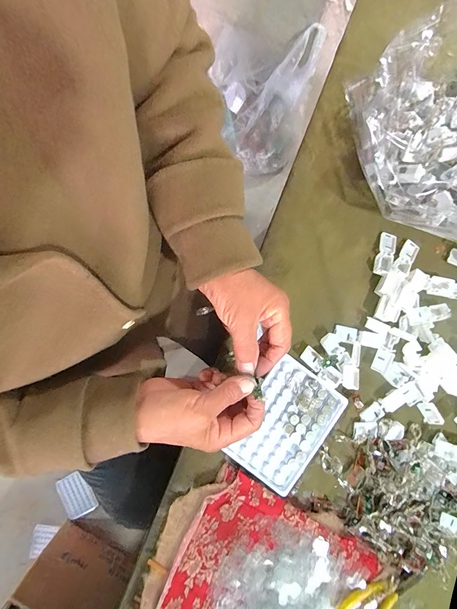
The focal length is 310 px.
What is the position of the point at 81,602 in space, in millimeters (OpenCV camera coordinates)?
(-341, 692, 690)

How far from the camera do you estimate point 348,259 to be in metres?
0.392

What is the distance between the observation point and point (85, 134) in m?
0.193

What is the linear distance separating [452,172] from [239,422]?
35.4 cm

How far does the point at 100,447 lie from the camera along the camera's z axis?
258 millimetres

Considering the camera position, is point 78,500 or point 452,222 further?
point 78,500

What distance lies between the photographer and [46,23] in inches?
5.99

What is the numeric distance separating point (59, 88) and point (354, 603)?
500 millimetres

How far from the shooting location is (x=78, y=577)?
0.758 metres

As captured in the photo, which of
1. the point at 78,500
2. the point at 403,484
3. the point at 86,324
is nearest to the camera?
the point at 86,324

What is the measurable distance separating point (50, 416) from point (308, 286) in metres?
0.305

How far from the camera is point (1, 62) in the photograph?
0.490 feet

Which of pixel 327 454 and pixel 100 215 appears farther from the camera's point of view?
pixel 327 454

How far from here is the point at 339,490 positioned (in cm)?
34.6

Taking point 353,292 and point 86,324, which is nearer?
point 86,324

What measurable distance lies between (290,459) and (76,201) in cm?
32.4

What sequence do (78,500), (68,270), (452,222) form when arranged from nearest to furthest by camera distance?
1. (68,270)
2. (452,222)
3. (78,500)

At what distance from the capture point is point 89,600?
705 millimetres

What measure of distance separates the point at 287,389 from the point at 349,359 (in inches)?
3.27

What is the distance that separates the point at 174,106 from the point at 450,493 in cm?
48.1

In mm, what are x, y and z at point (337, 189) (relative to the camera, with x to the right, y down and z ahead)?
(140, -148, 403)

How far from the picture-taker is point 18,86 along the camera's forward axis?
0.159 metres

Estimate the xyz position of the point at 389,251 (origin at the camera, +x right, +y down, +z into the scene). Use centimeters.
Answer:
(19.9, -6.5, 38.5)
